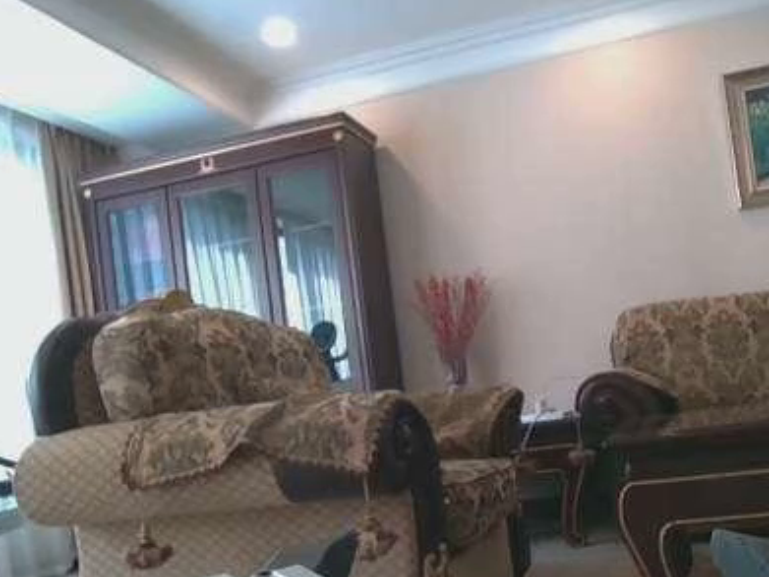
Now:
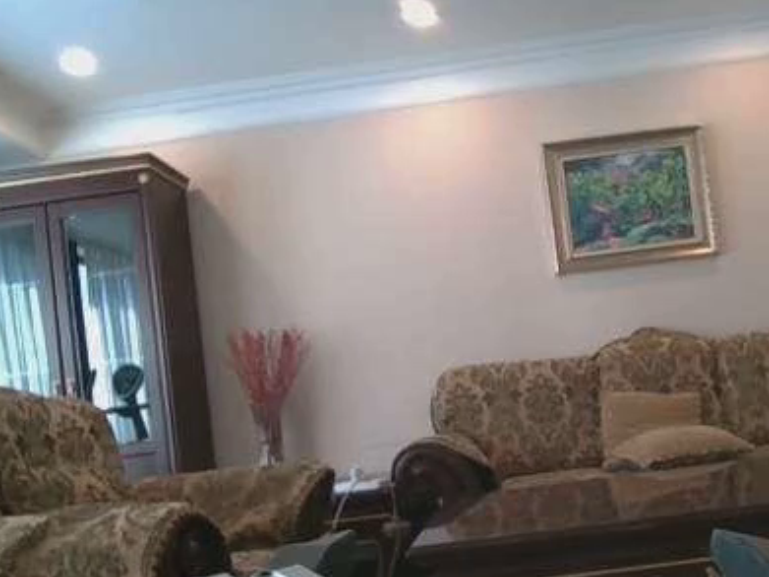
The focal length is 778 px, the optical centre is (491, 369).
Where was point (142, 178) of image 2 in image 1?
[337, 135]
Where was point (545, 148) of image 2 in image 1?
[726, 79]
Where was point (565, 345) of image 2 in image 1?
[749, 281]
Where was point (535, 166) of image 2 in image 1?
[716, 98]
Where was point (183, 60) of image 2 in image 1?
[371, 22]
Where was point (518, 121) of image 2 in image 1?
[696, 53]
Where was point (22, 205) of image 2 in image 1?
[236, 169]
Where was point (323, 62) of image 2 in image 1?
[500, 12]
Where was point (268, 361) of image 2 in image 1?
[453, 305]
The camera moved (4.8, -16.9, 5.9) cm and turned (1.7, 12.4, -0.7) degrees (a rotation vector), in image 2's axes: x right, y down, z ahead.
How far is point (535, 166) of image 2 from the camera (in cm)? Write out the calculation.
Match in image 1: (716, 98)
Lens distortion: small
With the camera's turn undone = (716, 98) rotated by (-1.7, -12.4, 0.7) degrees = (543, 135)
Parallax in y = 135 - 166 = -31 px
Pixels from centre = 135 - 369 = -234 px
Depth = (focal length * move down - pixels from centre * move ahead) / parallax = (778 * (-16.9) - (-234) * 5.9) / (-31) = (-13148.2 - (-1380.6)) / (-31) = -11767.6 / (-31) = 379.6 cm
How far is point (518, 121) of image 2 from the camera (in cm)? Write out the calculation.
Match in image 1: (696, 53)
Lens distortion: small
With the camera's turn undone = (696, 53) rotated by (-1.7, -12.4, 0.7) degrees = (525, 91)
Parallax in y = 91 - 121 = -30 px
Pixels from centre = 91 - 369 = -278 px
Depth = (focal length * move down - pixels from centre * move ahead) / parallax = (778 * (-16.9) - (-278) * 5.9) / (-30) = (-13148.2 - (-1640.2)) / (-30) = -11508 / (-30) = 383.6 cm
